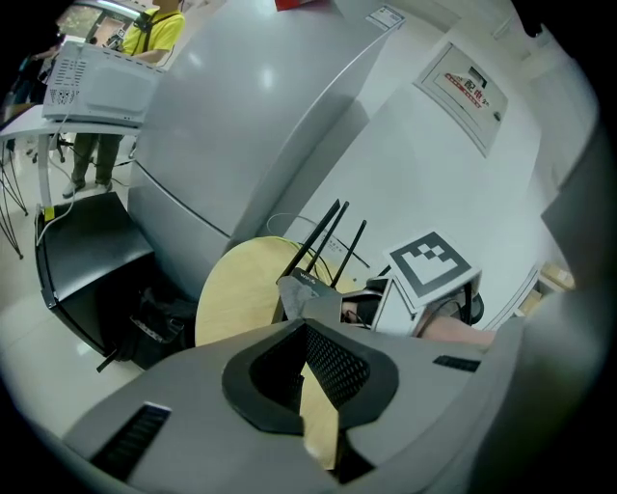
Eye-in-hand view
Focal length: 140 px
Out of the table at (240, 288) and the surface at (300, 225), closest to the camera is the table at (240, 288).
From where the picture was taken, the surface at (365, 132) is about 48.2cm away.
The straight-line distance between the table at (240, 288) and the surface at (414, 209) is 68.1cm.
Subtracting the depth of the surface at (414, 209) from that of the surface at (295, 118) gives -27.3cm.
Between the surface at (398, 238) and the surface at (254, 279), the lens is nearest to the surface at (254, 279).
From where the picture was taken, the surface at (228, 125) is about 25.9cm away.
